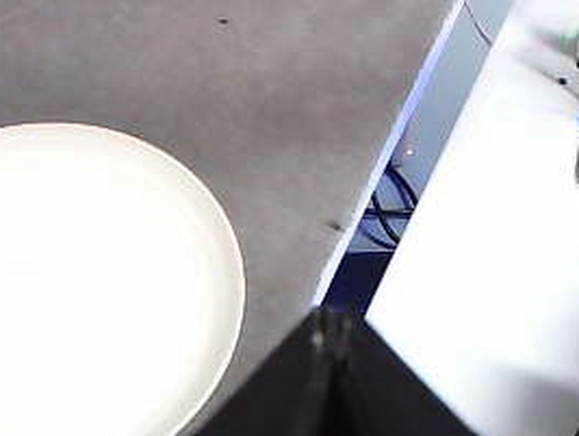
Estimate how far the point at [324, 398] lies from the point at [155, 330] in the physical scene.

Approximately 406 millimeters

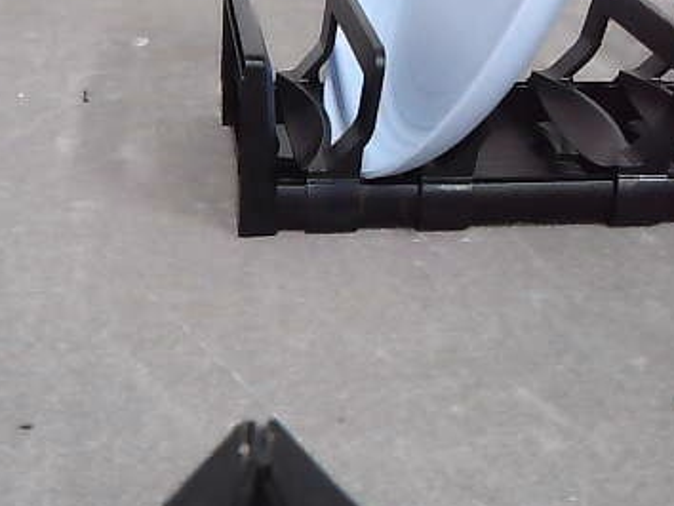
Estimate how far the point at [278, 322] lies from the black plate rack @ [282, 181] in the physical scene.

Approximately 71 millimeters

